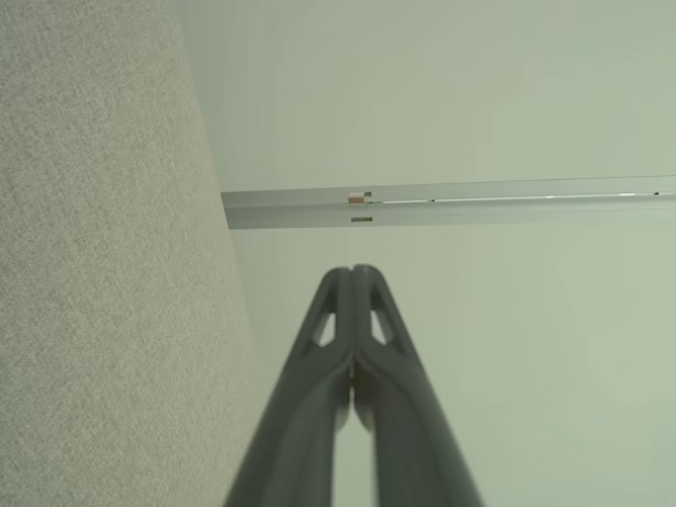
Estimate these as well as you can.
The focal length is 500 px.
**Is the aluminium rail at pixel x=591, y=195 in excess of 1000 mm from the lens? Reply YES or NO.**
NO

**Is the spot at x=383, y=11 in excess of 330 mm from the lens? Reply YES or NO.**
YES

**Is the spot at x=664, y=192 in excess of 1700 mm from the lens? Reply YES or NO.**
NO

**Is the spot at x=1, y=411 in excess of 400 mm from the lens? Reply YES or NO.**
NO

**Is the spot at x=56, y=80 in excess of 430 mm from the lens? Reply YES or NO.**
NO

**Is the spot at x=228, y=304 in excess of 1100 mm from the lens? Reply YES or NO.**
NO

